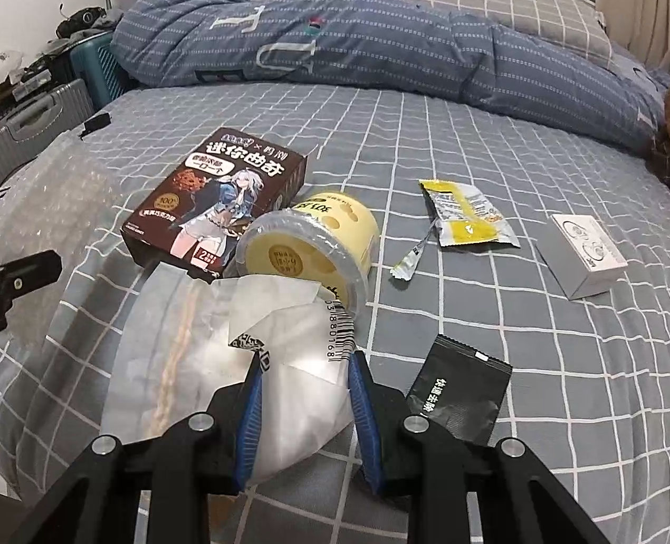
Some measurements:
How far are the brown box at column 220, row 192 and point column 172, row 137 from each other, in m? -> 0.362 metres
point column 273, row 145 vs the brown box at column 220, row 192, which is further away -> Point column 273, row 145
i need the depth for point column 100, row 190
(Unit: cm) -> 17.7 centimetres
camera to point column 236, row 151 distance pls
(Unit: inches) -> 10.5 inches
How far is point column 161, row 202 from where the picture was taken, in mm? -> 218 millimetres
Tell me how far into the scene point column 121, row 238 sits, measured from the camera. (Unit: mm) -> 282 millimetres
